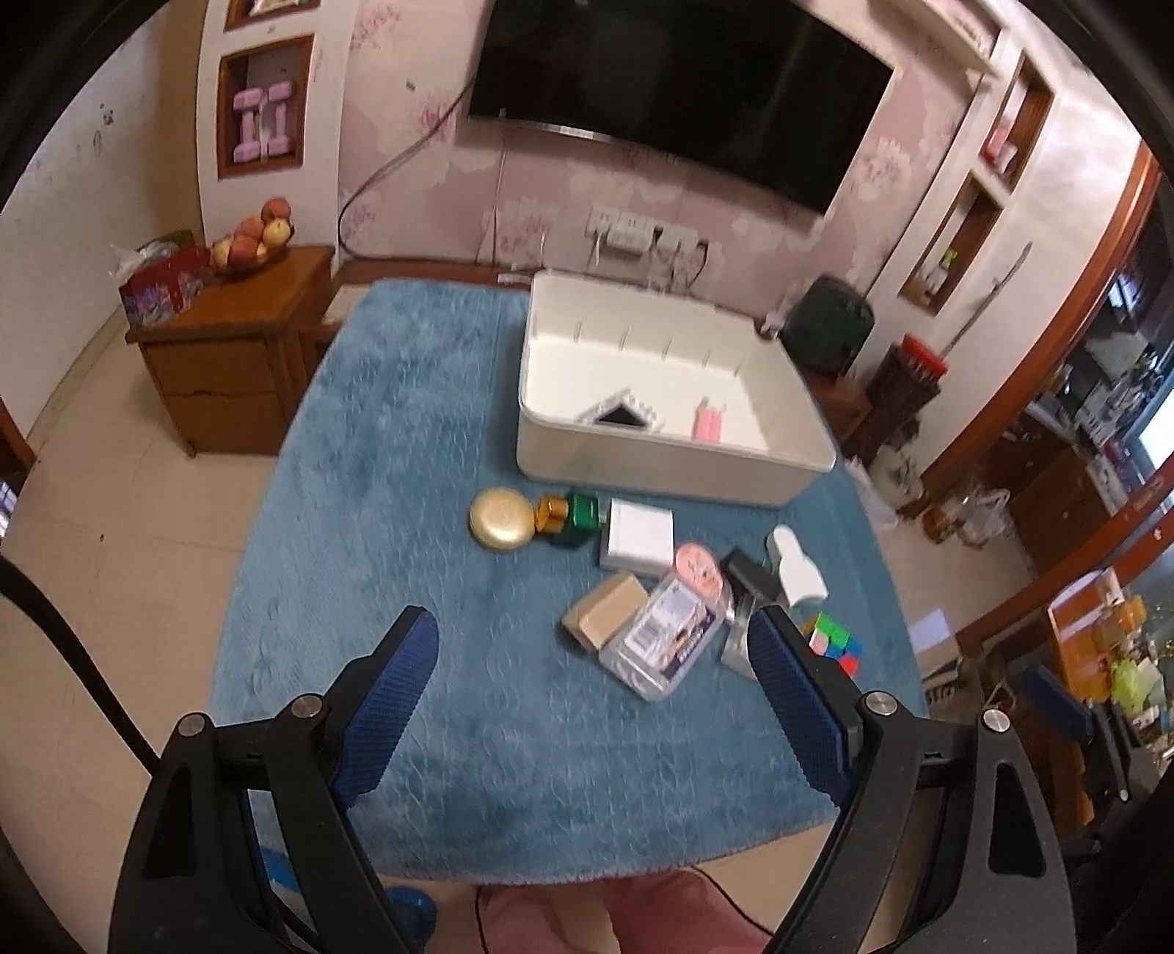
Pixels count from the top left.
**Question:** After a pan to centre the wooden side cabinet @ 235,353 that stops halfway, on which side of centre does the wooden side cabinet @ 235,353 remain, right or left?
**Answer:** Left

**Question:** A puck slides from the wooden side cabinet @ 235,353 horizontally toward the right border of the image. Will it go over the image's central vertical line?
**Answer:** Yes

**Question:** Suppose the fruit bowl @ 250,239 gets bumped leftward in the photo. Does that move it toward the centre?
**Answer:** No

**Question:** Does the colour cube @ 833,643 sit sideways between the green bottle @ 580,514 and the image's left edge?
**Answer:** No

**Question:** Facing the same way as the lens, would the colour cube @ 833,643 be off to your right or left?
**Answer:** Right

